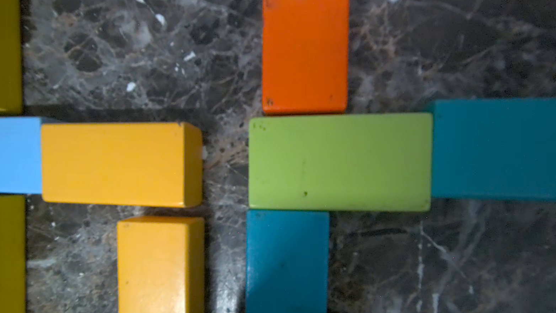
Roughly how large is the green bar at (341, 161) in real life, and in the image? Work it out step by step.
Actual size: about 6.0 cm
Edges: (249, 160), (431, 162)
Size in pixels = sqrt((431 - 249)^2 + (162 - 160)^2) = 182 px
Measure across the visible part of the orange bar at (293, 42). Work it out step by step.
Actual size: about 2.9 cm
Edges: (263, 42), (347, 42)
Size in pixels = 347 - 263 = 84 px
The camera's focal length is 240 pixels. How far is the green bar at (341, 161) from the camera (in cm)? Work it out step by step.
Distance = focal length * actual size / size in pixels = 240 * 6.0 / 182 = 7.9 cm
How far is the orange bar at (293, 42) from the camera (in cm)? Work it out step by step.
Distance = focal length * actual size / size in pixels = 240 * 2.9 / 84 = 8.3 cm
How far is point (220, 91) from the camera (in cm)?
10.0
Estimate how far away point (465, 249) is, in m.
0.09
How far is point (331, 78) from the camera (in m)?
0.08
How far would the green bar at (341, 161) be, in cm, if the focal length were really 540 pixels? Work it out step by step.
Distance = focal length * actual size / size in pixels = 540 * 6.0 / 182 = 17.8 cm
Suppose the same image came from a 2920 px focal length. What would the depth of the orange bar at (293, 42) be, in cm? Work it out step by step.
Distance = focal length * actual size / size in pixels = 2920 * 2.9 / 84 = 100.8 cm
